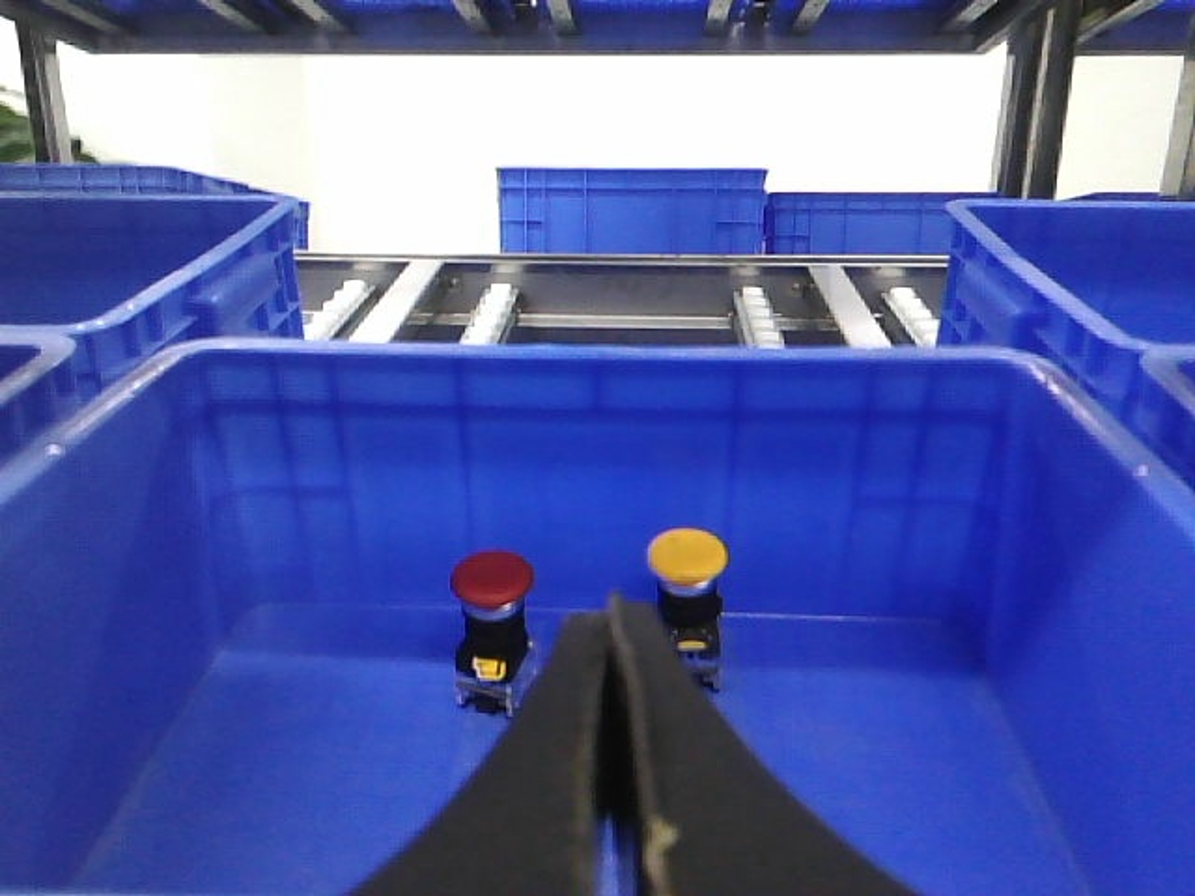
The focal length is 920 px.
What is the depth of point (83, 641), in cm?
37.2
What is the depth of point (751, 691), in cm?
46.9
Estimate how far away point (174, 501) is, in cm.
44.6
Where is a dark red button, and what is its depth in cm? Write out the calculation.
Pixel: (492, 579)
Endpoints: (450, 580), (533, 580)
Apparent size = 533 - 450 = 83 px
Actual size ≈ 3.9 cm
Depth = focal length * actual size / apparent size = 920 * 3.9 / 83 = 43.2 cm
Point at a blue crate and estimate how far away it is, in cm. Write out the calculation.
Pixel: (557, 210)
Endpoints: (501, 210), (762, 210)
Apparent size = 762 - 501 = 261 px
Actual size ≈ 42.4 cm
Depth = focal length * actual size / apparent size = 920 * 42.4 / 261 = 149.5 cm
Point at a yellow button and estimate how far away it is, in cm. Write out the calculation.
Pixel: (682, 555)
Endpoints: (648, 557), (727, 557)
Apparent size = 727 - 648 = 79 px
Actual size ≈ 3.7 cm
Depth = focal length * actual size / apparent size = 920 * 3.7 / 79 = 43.1 cm
